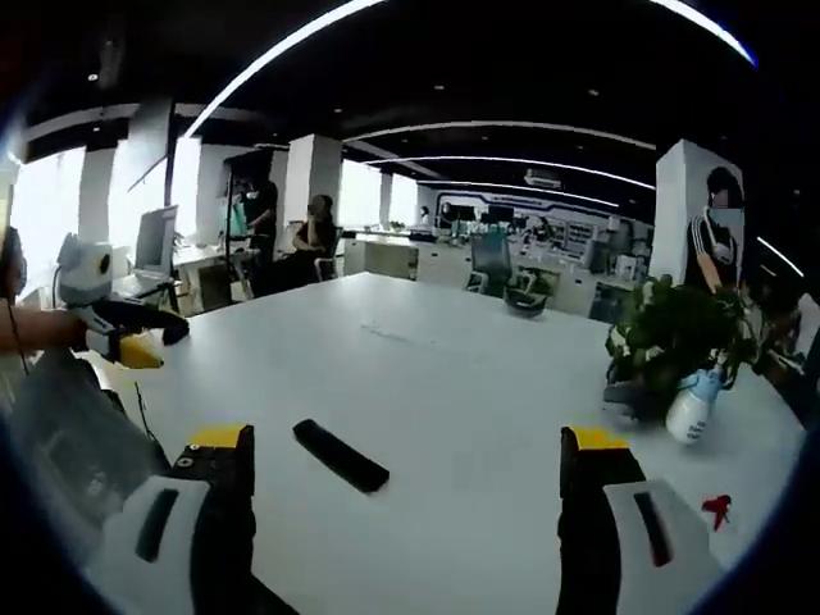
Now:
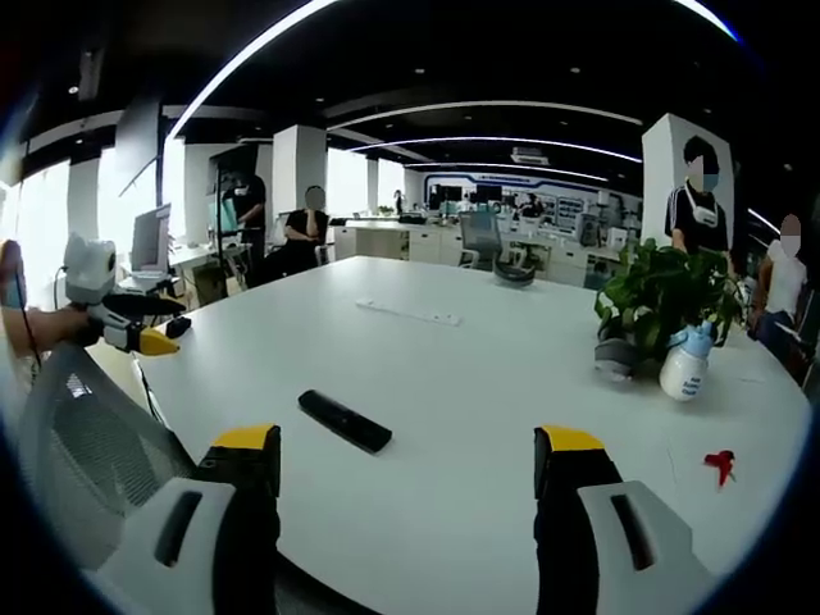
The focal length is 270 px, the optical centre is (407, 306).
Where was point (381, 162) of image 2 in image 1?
[395, 176]
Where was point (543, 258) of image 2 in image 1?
[551, 282]
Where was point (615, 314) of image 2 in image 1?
[626, 353]
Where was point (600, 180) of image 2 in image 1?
[611, 205]
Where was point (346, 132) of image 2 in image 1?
[362, 145]
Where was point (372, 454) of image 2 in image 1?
[367, 494]
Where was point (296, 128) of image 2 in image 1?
[313, 137]
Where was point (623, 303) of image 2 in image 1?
[636, 342]
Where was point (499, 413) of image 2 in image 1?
[501, 456]
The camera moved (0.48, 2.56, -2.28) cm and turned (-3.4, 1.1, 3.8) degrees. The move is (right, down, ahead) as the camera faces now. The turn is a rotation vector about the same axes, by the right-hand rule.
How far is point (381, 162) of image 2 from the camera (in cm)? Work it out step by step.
Match in image 1: (395, 176)
Lens distortion: too large to triangulate
Depth by eye ~ 550.3 cm
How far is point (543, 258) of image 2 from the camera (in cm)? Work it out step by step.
Match in image 1: (551, 282)
Lens distortion: too large to triangulate
Depth by eye ~ 248.8 cm
